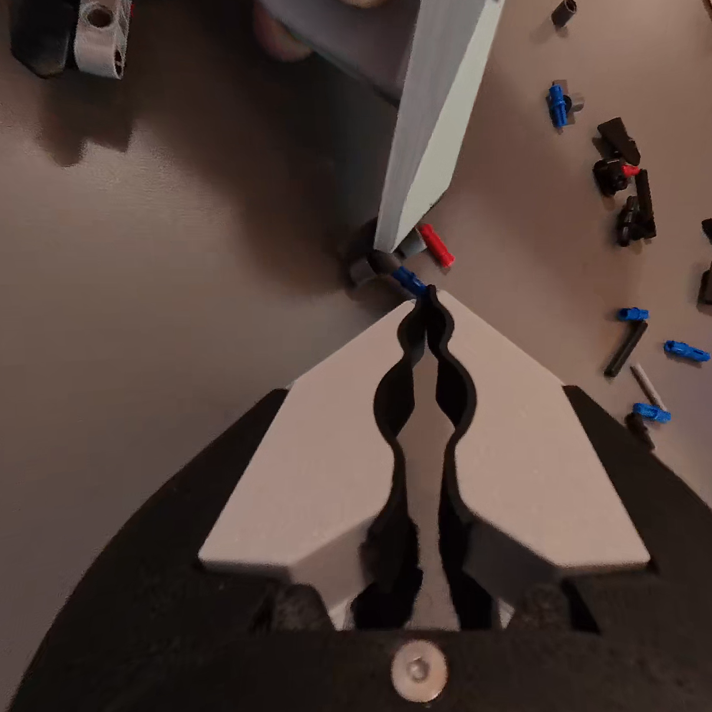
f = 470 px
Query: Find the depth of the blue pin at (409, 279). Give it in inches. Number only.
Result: 5.7
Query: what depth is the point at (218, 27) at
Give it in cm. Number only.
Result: 14.6
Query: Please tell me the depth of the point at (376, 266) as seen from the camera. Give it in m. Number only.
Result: 0.141
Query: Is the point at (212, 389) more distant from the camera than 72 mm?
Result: Yes
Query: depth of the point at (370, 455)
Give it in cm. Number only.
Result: 8.1
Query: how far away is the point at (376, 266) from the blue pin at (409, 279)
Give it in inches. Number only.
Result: 0.4
